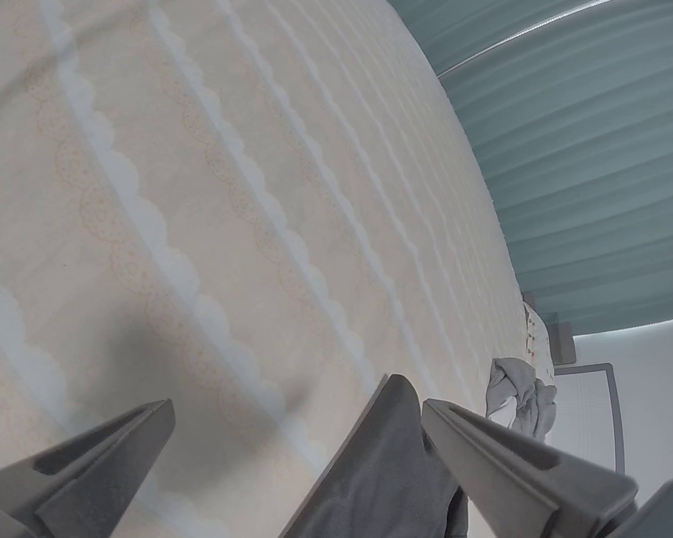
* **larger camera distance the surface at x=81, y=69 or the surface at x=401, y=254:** the surface at x=401, y=254
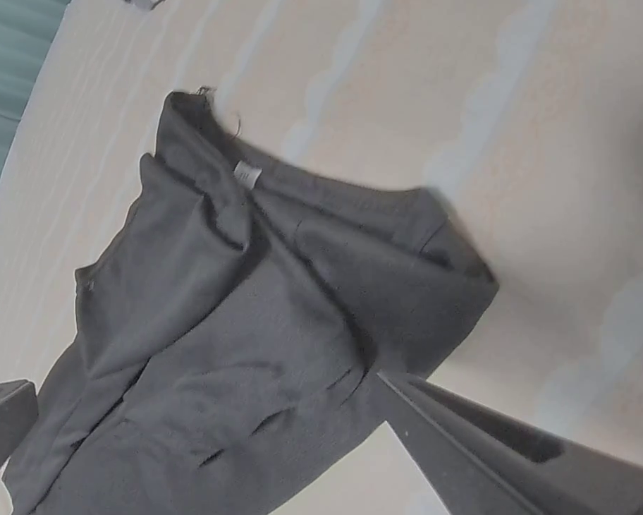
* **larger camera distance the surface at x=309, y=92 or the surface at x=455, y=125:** the surface at x=309, y=92
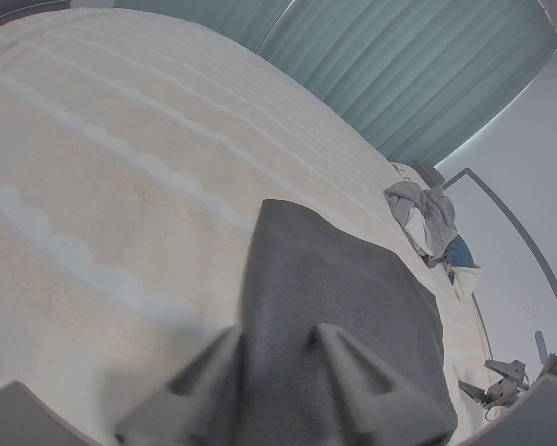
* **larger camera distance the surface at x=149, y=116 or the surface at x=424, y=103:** the surface at x=424, y=103
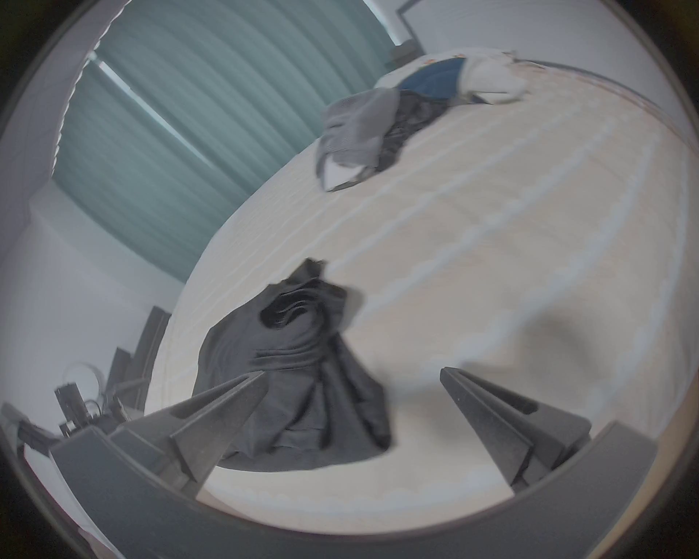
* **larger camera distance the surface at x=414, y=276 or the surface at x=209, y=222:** the surface at x=209, y=222
